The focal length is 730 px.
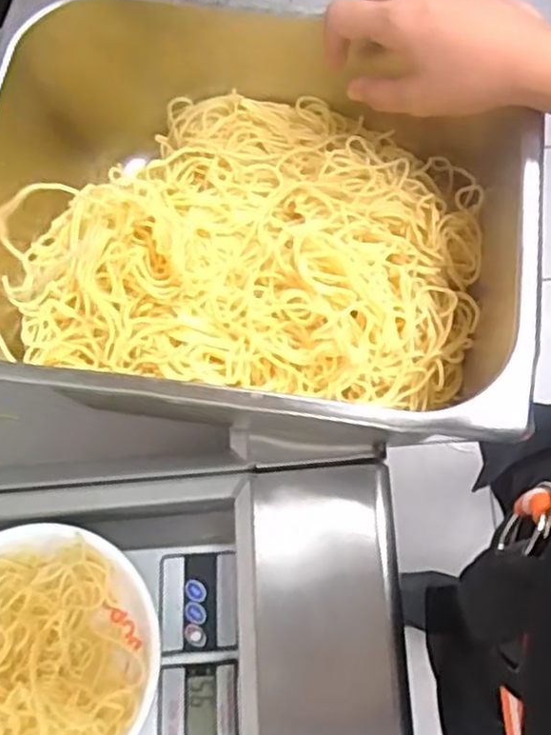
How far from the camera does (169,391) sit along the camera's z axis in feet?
1.221

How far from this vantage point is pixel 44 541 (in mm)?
533

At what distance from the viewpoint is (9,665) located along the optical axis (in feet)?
1.657

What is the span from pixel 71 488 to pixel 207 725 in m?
0.191

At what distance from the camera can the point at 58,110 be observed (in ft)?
1.641

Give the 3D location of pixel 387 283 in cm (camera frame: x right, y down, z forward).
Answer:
(7.0, -5.2, 43.9)

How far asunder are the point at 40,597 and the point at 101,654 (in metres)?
0.056

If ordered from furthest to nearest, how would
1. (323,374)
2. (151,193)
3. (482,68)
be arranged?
(151,193) → (323,374) → (482,68)

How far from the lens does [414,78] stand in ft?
1.303

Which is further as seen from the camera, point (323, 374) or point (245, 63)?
point (245, 63)

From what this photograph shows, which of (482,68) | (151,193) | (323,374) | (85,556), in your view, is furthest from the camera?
(85,556)

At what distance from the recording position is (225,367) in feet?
1.382

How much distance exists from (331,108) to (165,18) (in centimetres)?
12.3

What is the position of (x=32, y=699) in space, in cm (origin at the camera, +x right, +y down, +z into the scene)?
(-14.8, 20.4, 48.3)

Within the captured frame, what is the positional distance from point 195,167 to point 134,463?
8.24 inches

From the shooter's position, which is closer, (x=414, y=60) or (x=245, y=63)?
(x=414, y=60)

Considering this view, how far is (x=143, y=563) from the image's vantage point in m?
0.554

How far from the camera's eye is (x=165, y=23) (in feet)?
1.501

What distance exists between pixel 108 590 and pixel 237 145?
320mm

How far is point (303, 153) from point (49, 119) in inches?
6.67

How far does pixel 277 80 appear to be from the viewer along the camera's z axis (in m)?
0.495

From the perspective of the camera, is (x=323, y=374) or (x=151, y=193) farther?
(x=151, y=193)

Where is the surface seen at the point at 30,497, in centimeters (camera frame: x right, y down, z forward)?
(-16.3, 8.7, 52.1)
